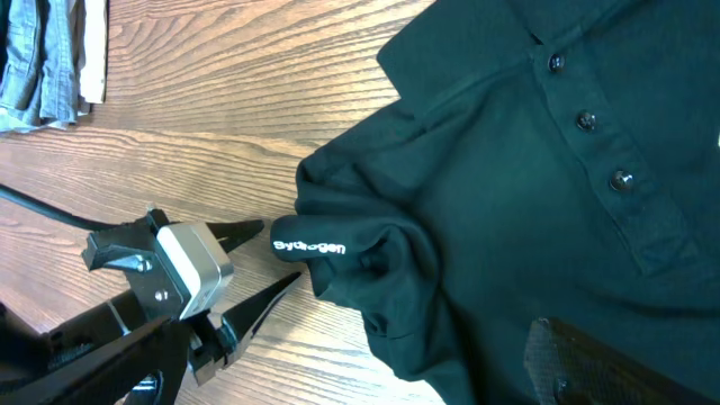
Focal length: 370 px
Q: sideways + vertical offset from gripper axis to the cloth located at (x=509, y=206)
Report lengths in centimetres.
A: 9.8cm to the right, 3.0cm down
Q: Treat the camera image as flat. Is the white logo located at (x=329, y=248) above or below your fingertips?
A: above
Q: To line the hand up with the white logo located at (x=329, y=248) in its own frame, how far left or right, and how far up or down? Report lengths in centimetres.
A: 2.0cm to the left, 6.3cm down
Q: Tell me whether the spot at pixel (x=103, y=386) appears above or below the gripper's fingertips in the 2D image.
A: below
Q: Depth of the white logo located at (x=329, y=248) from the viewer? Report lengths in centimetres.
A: 25.1cm
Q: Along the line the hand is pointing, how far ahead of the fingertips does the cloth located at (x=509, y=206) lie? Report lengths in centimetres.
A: 14.2cm
